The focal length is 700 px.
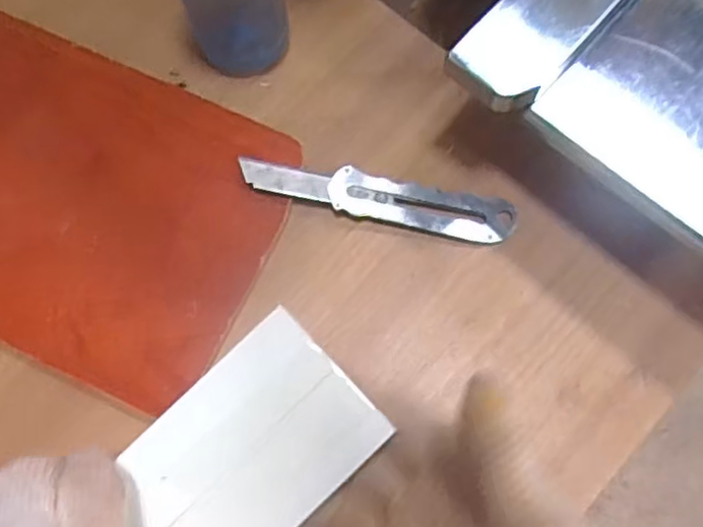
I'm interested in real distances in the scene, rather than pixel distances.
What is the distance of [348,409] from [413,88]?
25.2 centimetres

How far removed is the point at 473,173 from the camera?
459 mm

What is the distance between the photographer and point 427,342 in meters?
0.435

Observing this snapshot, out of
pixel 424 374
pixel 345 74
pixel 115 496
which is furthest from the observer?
pixel 345 74

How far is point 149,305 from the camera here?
0.435m

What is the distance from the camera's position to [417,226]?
17.65 inches

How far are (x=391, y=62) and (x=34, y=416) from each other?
327mm

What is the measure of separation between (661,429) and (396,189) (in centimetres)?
99.8

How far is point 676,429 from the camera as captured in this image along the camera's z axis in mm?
1221

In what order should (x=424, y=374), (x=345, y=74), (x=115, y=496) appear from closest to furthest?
1. (x=115, y=496)
2. (x=424, y=374)
3. (x=345, y=74)

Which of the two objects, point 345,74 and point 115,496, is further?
point 345,74

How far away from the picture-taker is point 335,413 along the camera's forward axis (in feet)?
1.023

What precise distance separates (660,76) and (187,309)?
324mm

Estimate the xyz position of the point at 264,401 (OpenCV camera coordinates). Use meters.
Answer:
(-0.039, 0.062, 0.315)

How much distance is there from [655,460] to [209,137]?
110.2 cm

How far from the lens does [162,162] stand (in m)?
0.448

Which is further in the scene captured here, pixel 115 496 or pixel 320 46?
pixel 320 46

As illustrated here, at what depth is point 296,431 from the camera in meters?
0.312

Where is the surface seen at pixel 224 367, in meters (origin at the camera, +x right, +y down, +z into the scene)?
(-0.058, 0.047, 0.321)

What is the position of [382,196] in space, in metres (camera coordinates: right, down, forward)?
(0.020, -0.043, 0.448)

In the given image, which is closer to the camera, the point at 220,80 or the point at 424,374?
the point at 424,374

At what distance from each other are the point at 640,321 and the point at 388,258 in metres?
0.162

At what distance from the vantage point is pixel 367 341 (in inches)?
17.07
